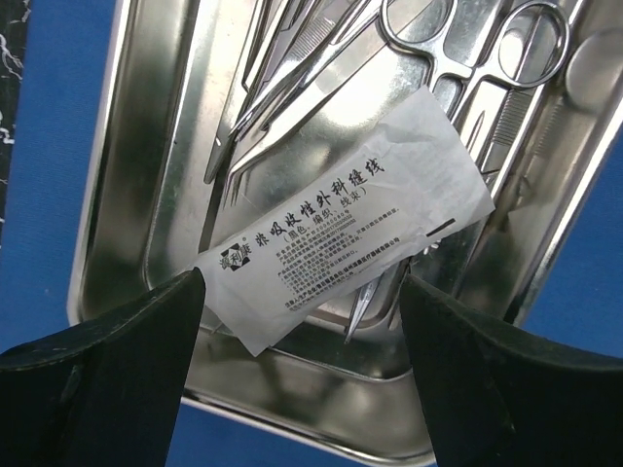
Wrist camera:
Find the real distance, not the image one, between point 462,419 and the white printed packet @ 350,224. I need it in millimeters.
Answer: About 87 millimeters.
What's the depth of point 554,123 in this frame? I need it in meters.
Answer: About 0.15 meters.
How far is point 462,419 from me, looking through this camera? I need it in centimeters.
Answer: About 9 centimeters.
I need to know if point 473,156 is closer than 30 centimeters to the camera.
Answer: Yes.
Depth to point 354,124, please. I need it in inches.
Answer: About 6 inches.
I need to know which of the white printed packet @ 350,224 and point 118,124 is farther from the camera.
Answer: The white printed packet @ 350,224.
